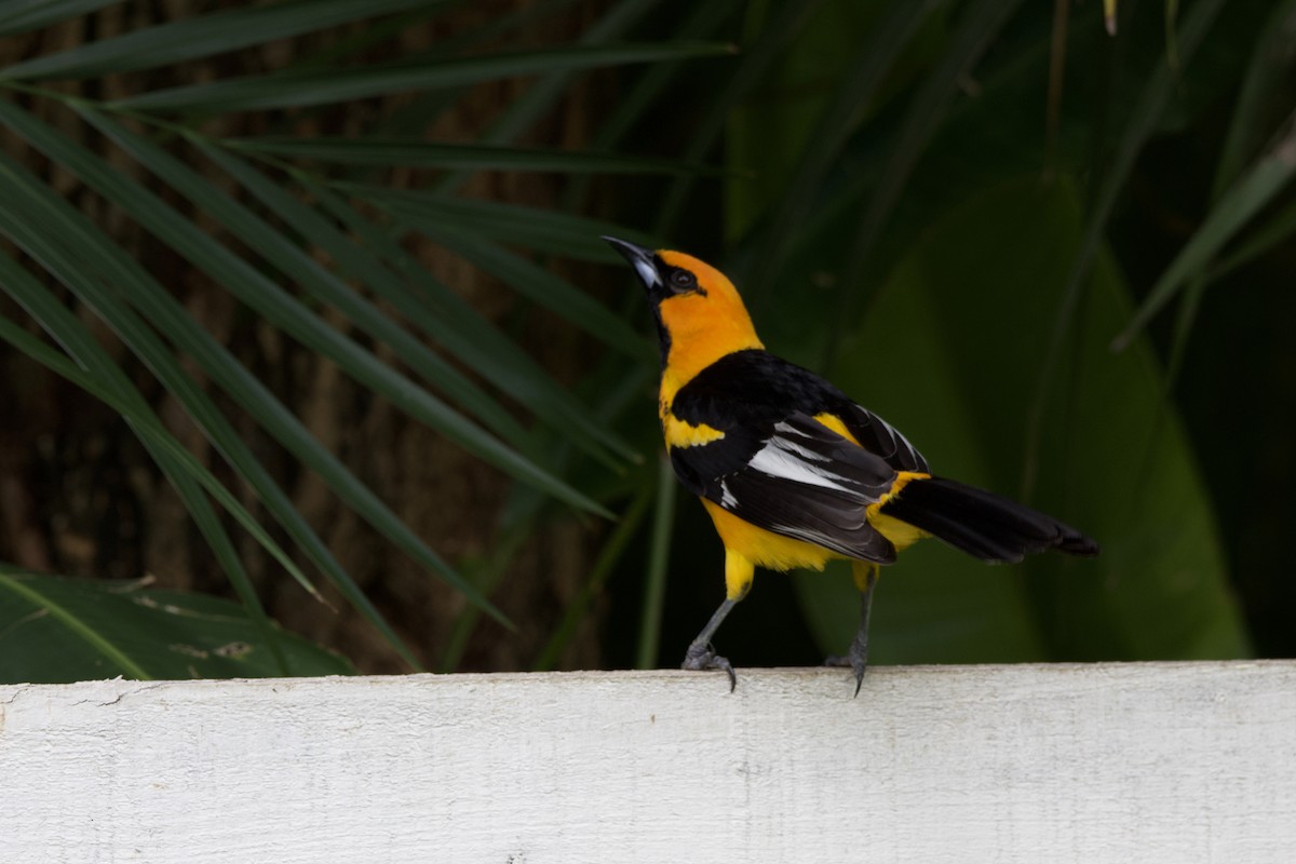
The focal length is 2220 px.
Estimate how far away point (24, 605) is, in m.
0.841
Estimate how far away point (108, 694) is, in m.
0.687
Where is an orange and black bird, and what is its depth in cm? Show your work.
Pixel: (798, 459)
Opposite edges: (604, 238), (1094, 552)
Size in pixels = sqrt((1094 - 604)**2 + (552 - 238)**2) = 582 px
Physical size ~ 21.0 cm
Depth = focal length * physical size / size in pixels = 2220 * 21.0 / 582 = 80.1 cm
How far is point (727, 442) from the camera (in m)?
0.805
